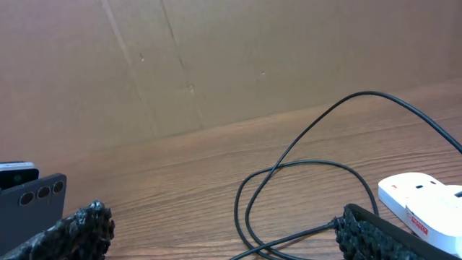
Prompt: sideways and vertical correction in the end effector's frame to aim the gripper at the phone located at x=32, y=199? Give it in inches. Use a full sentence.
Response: To center the phone located at x=32, y=199 on the tool axis, the gripper moves 8.0 in to the left and 3.8 in down.

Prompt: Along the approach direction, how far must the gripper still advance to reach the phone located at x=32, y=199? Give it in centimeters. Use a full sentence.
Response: The remaining forward travel before the fingers are even with the phone located at x=32, y=199 is 11.5 cm.

